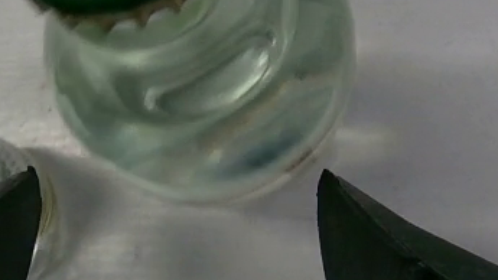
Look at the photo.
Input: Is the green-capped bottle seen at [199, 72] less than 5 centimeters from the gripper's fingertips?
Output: No.
